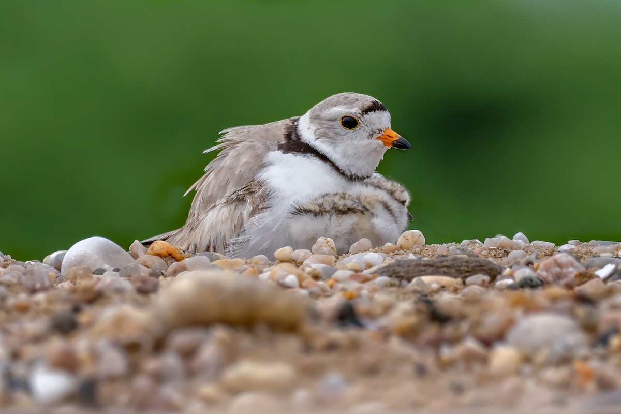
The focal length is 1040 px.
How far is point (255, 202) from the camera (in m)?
0.49
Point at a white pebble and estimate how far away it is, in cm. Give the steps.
Pixel: (95, 254)
Endpoints: (64, 255), (128, 253)
Span in the image = sqrt((128 - 64)^2 + (255 - 253)^2) = 64 px
Actual span ≈ 2.8 cm
Distance = focal length * actual span / span in the image = 1040 * 2.8 / 64 = 45.5 cm
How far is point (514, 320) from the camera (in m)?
0.32
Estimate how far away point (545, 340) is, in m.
0.31
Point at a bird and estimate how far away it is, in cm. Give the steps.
Pixel: (298, 183)
Endpoints: (142, 241), (410, 146)
Span in the image = sqrt((410 - 142)^2 + (241 - 146)^2) = 284 px
Actual span ≈ 14.0 cm
Distance = focal length * actual span / span in the image = 1040 * 14.0 / 284 = 51.3 cm
